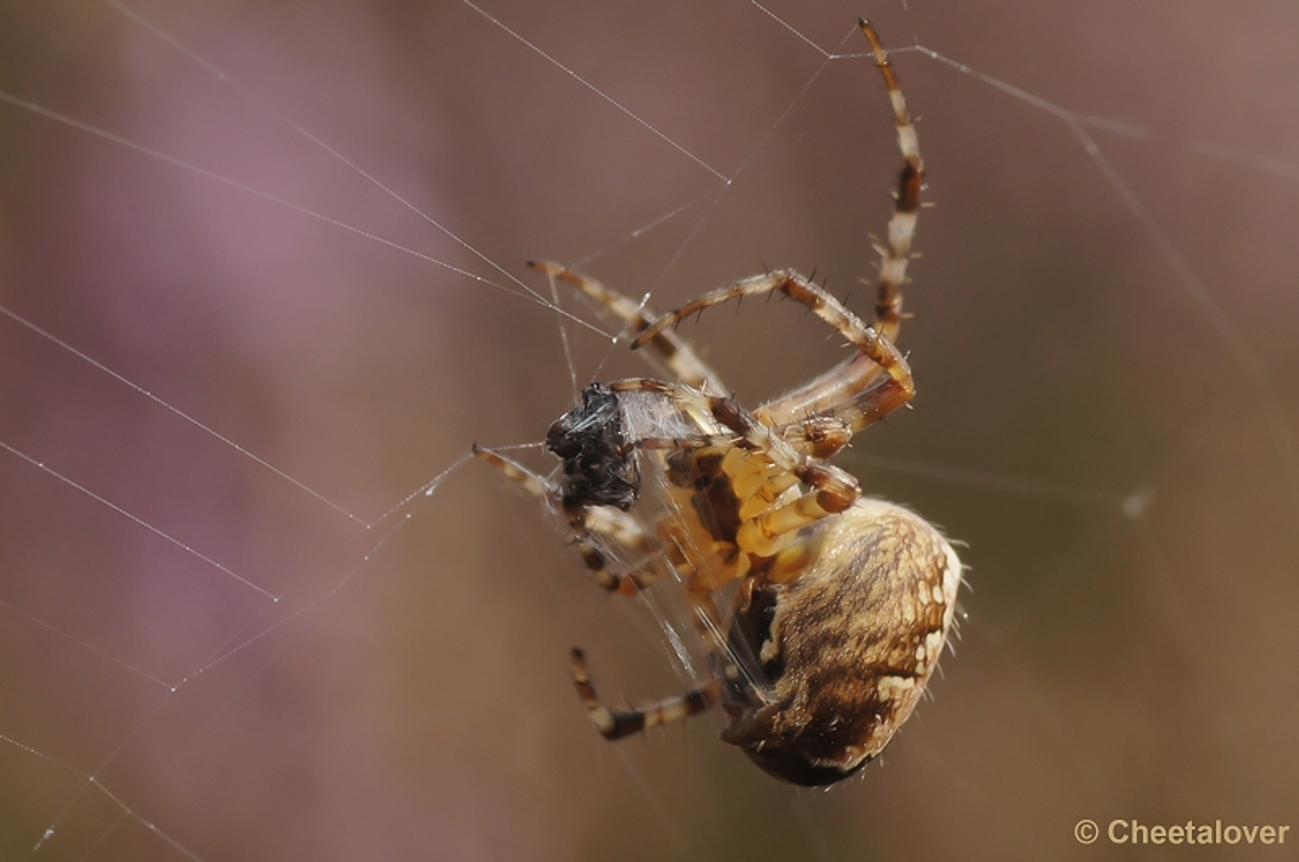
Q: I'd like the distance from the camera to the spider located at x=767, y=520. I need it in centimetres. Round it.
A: 4 cm.
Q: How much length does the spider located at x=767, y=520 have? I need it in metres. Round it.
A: 0.03 m.
